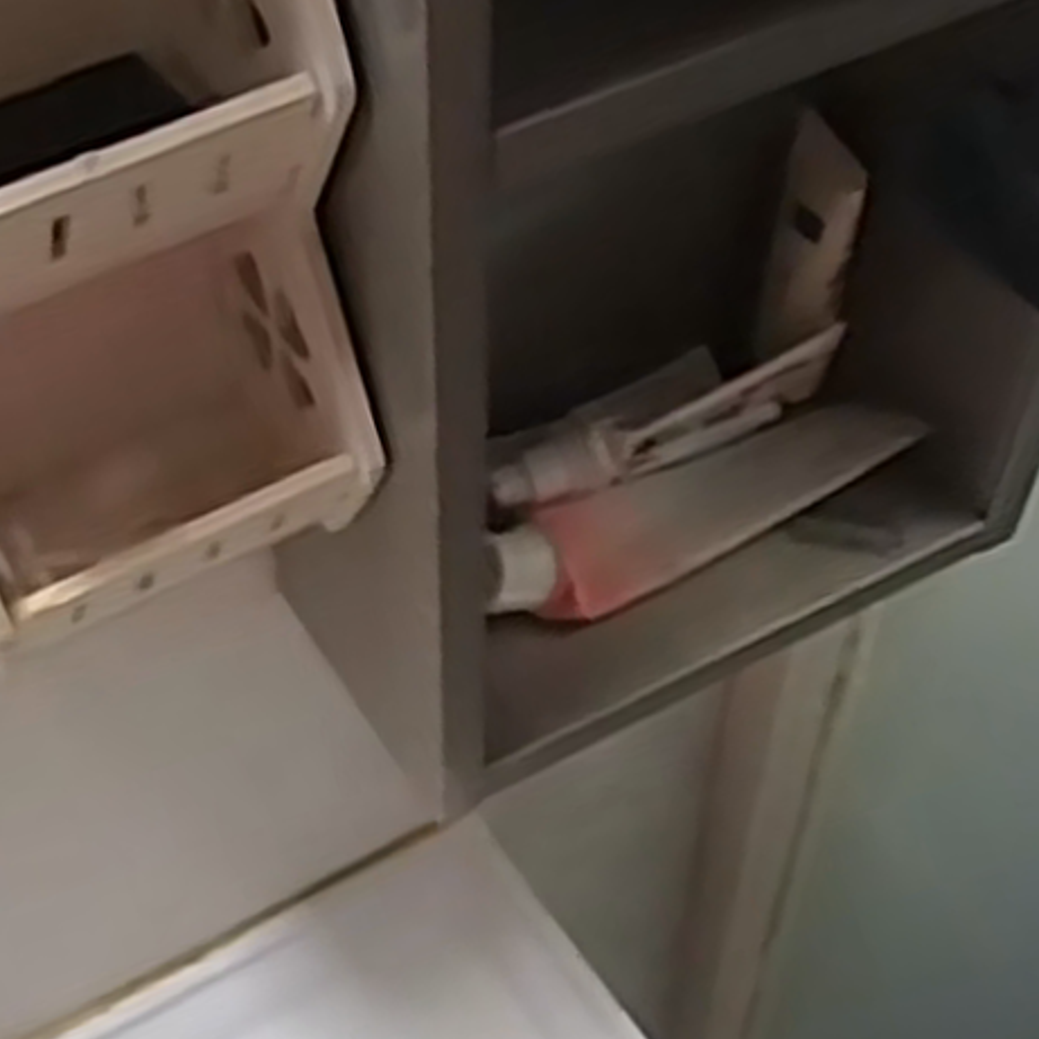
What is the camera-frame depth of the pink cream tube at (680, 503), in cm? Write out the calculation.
Edge pixels: (495, 589), (923, 432)
Real size across the view ≈ 16.6 cm
Size in pixels = √((923 - 495)² + (589 - 432)²) = 456 px
Focal length ≈ 1660 px
Depth = focal length · real size / size in pixels = 1660 · 16.6 / 456 = 60.4 cm
